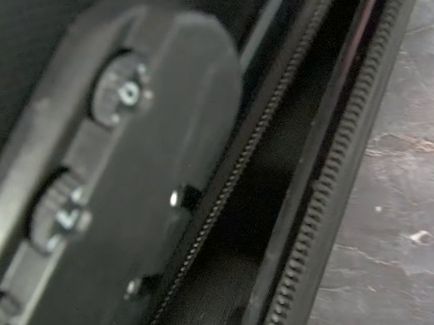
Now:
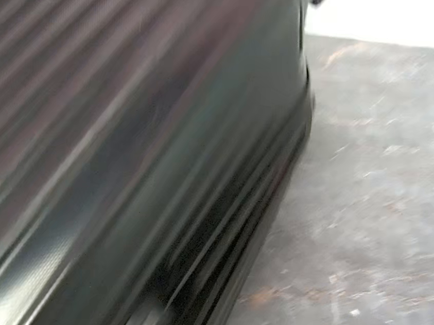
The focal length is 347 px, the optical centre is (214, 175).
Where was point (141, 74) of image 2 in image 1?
out of view
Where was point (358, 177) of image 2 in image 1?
out of view
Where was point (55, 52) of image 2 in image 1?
out of view
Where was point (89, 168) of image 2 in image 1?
out of view
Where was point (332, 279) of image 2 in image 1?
out of view
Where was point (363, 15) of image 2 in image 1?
out of view
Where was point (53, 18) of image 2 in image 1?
out of view
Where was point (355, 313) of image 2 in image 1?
out of view
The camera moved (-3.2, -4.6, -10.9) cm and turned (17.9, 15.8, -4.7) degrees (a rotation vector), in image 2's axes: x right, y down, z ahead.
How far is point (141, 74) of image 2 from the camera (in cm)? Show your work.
Same point in image 1: out of view, so can't triangulate
Depth by eye: about 13.8 cm
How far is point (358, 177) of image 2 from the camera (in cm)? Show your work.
Same point in image 1: out of view, so can't triangulate
Depth by eye: about 36.4 cm
